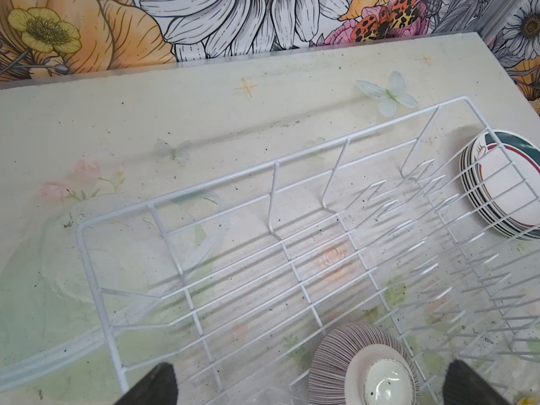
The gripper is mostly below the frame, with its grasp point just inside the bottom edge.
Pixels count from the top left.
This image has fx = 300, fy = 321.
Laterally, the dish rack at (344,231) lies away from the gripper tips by 47mm to the right.
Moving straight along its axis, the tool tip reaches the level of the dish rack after 282mm.
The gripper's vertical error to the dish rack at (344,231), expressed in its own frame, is 112mm down.
